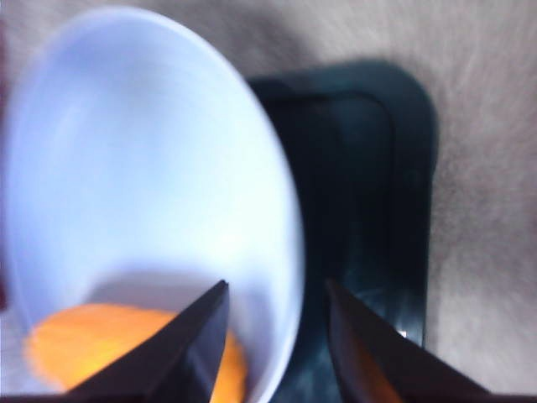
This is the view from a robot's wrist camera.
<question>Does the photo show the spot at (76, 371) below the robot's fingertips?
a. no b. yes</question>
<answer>b. yes</answer>
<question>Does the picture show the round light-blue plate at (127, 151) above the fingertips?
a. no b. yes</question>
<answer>b. yes</answer>
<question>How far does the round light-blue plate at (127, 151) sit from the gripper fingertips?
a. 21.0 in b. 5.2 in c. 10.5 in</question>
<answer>b. 5.2 in</answer>
